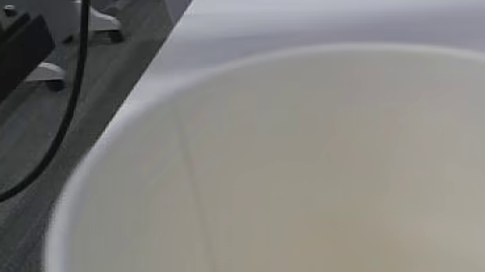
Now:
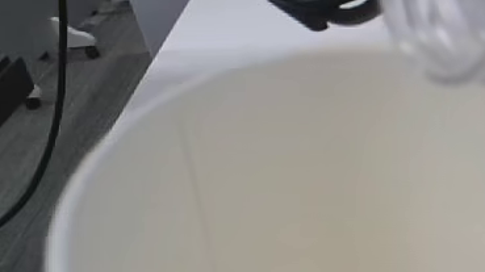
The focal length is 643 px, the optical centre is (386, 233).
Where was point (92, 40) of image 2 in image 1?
[116, 24]
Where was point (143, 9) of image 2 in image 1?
out of view
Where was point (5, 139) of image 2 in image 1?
[27, 121]
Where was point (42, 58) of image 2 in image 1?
[66, 41]
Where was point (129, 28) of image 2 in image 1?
[153, 13]
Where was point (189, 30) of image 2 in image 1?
[214, 2]
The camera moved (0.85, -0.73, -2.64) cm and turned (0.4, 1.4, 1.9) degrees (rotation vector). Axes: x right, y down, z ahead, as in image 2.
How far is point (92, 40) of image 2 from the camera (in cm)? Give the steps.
Match in image 1: (116, 24)
Lens distortion: small
Without the rotation = (116, 24) rotated by (-0.4, -1.4, -1.9) degrees = (91, 36)
Parallax in y = 36 − 40 = -4 px, too small to triangulate
Depth ≈ 242.1 cm
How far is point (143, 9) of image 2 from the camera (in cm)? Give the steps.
Match in image 1: out of view, so can't triangulate
Depth ≈ 71.7 cm
